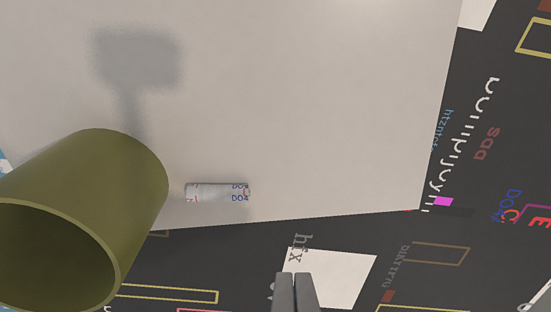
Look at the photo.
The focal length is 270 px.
What direction, left or right, puts the gripper in line with point [353, 163]? right
The mug sideways from the fingers: how far in centimeters? left: 10.9 cm
Up-down offset from the TCP line to the mug, per the wrist camera in centimeters? up: 2.6 cm
Could you tell me how far to the left or right the battery is from the fingers in centimeters? left: 5.5 cm
Say whether the arm needs to shift left or right to align with point [72, 106]. left
How far must the end effector move forward until its tips are level with the mug in centimeters? ~3.4 cm
Are the gripper fingertips closer than 8 cm to point [414, 204]? no
